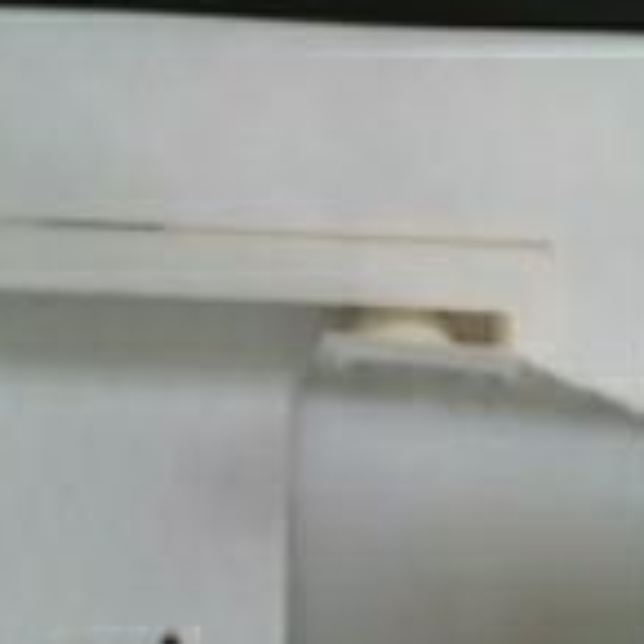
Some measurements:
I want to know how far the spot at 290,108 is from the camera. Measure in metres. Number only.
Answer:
0.119
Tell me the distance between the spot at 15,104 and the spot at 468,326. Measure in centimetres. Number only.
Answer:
8.0
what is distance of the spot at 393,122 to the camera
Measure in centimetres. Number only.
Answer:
11.8
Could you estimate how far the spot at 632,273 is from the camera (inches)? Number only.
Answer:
4.6
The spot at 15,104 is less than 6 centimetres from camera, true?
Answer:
no
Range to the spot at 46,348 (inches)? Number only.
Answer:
6.1
